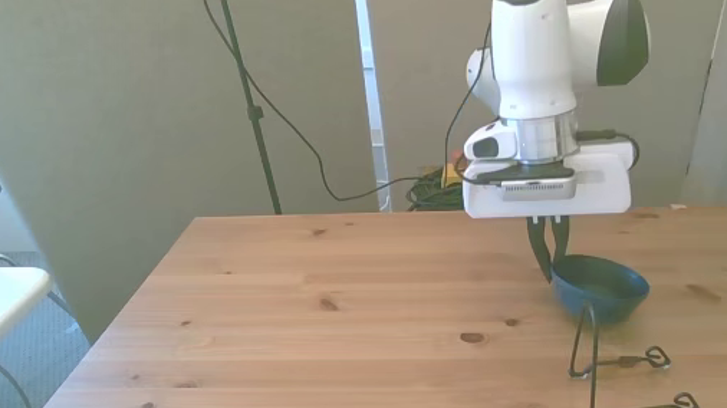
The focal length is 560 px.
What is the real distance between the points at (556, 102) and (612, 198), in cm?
13.0
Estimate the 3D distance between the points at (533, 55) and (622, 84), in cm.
14.7
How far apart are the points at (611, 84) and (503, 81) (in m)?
0.15
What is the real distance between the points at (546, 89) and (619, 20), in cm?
12.4
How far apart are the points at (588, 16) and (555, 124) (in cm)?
13.8
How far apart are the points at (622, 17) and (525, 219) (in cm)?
24.9
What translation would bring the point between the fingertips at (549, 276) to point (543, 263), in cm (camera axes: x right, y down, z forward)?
-1.1, -1.7, -1.8
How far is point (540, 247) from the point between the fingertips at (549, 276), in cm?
4.9
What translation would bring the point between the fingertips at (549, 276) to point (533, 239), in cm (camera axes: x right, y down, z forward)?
-2.5, -4.8, -3.1
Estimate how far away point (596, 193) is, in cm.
64.4
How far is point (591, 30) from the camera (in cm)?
62.7
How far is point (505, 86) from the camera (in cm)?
60.2
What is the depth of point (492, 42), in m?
0.60
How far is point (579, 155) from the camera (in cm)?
63.0
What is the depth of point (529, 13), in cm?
55.8
